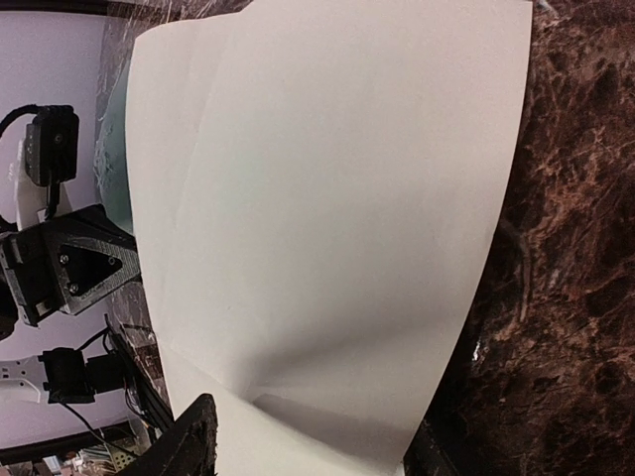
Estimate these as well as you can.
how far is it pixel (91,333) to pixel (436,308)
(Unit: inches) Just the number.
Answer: 30.8
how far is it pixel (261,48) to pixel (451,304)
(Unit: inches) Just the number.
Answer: 4.3
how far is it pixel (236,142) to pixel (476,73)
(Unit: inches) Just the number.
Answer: 3.5
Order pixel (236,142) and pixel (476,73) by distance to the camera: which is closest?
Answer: pixel (476,73)
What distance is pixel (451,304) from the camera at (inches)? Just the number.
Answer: 3.0
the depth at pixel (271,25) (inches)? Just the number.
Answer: 4.3
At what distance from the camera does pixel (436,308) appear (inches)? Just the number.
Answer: 3.1
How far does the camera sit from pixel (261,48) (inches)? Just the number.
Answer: 4.5
